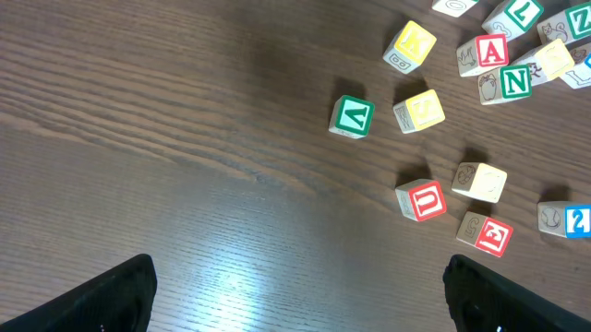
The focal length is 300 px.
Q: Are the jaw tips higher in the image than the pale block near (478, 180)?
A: No.
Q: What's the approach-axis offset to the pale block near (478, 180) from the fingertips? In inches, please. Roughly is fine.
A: That'd be 7 inches.
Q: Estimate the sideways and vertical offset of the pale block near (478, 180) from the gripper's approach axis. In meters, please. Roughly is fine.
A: Move 0.17 meters right and 0.06 meters down.
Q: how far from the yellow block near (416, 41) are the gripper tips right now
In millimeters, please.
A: About 246 millimeters from the yellow block near (416, 41).
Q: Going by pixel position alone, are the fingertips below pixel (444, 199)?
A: Yes.
